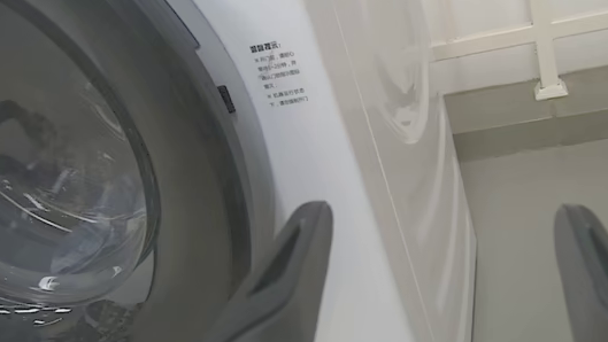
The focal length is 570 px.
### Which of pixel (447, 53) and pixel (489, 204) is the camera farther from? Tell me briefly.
Out of pixel (447, 53) and pixel (489, 204), the one further from the camera is pixel (447, 53).

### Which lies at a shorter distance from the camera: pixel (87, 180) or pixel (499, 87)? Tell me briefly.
Looking at pixel (87, 180) and pixel (499, 87), what sits nearer the lens is pixel (87, 180).

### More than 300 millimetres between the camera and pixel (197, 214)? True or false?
true

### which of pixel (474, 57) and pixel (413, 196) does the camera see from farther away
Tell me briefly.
Between pixel (474, 57) and pixel (413, 196), the more distant from the lens is pixel (474, 57).

